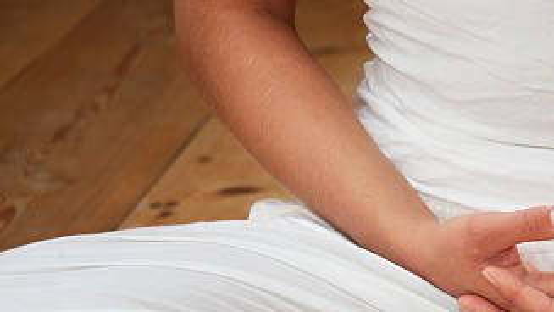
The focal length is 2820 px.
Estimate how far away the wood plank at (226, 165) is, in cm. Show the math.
Edges: (123, 221), (353, 92)
True size ≈ 23.0 cm
Apparent size = √((353 − 123)² + (221 − 92)²) = 264 px
Depth = focal length × true size / apparent size = 2820 × 23.0 / 264 = 245.7 cm
